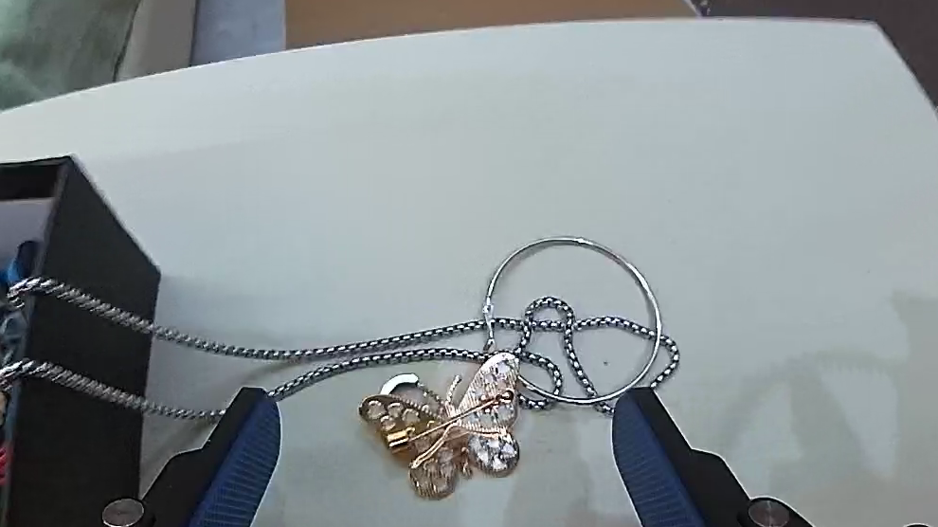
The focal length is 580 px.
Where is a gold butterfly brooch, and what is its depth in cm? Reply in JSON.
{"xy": [445, 436], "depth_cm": 14.2}
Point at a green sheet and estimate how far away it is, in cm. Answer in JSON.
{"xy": [40, 26], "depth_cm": 27.9}
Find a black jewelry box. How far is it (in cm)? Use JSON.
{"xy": [71, 449], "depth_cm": 9.8}
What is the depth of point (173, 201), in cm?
17.2
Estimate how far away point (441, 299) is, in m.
0.161
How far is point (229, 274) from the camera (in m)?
0.162
